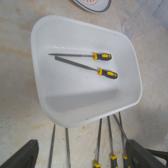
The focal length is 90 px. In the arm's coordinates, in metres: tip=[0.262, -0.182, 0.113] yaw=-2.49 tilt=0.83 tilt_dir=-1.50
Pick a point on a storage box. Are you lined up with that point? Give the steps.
Storage box: pixel (34, 58)
Going straight down, the gripper lands at: (50, 124)
Error right in the picture: about -0.043 m
Error up in the picture: about 0.087 m
Picture right, in the arm's axes = (cos(yaw), sin(yaw)) = (cos(-2.49), sin(-2.49)) = (-0.795, -0.606)
Picture up, in the arm's axes = (-sin(yaw), cos(yaw)) = (0.606, -0.795)
Move = error right * picture right + error up * picture up = -0.043 * (-0.795, -0.606) + 0.087 * (0.606, -0.795) = (0.087, -0.043) m
Target = tip + move = (0.262, -0.182) + (0.087, -0.043) = (0.349, -0.225) m
Distance to move = sqrt(0.087^2 + (-0.043)^2) = 0.097 m
Lined up (within 0.02 m)? 0.097 >= 0.02, so no
